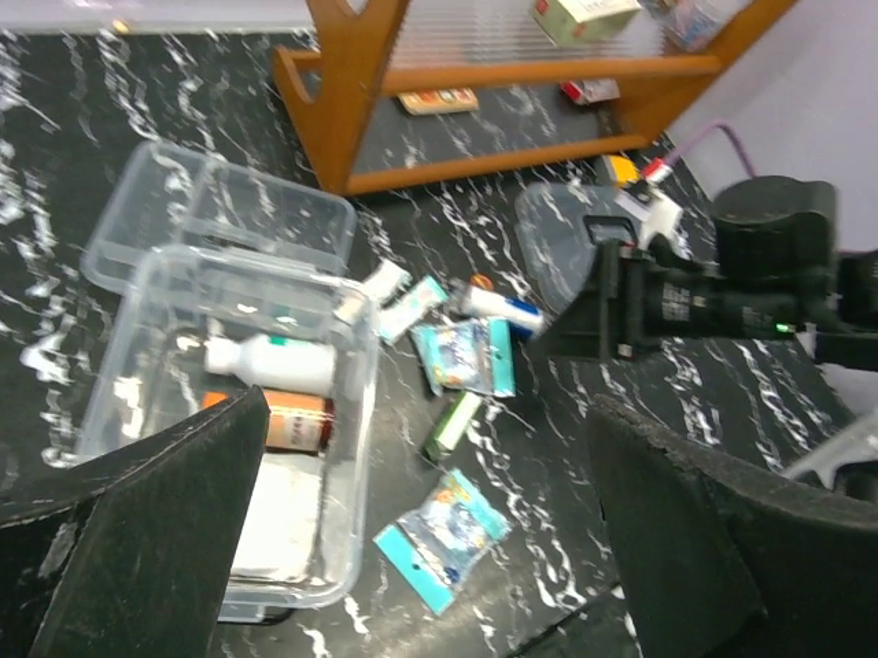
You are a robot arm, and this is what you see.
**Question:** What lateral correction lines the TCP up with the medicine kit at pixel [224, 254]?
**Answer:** 13.9 centimeters to the left

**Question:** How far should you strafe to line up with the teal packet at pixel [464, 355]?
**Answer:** 3.4 centimeters to the right

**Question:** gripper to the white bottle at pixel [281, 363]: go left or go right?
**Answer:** left

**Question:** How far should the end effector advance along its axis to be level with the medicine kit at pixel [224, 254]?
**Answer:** approximately 19.3 centimeters

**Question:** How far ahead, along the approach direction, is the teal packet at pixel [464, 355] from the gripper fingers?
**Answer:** approximately 23.7 centimeters

